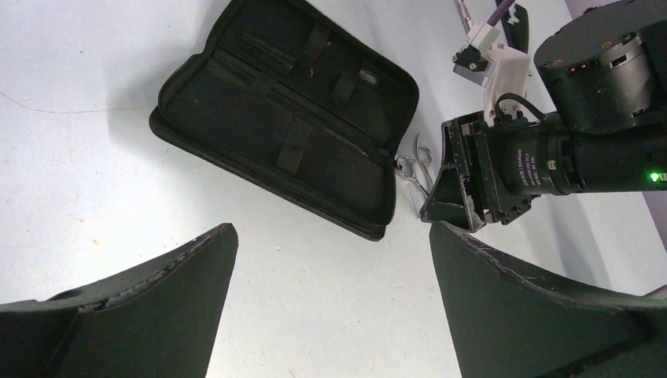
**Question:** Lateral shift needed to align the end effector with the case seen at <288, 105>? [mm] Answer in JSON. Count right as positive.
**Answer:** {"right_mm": -44}

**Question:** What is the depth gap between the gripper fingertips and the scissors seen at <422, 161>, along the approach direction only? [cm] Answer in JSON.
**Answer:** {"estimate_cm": 20}

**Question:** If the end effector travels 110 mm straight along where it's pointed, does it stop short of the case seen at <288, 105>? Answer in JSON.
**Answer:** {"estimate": true}

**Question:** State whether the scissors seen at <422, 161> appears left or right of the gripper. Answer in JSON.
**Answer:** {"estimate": "right"}

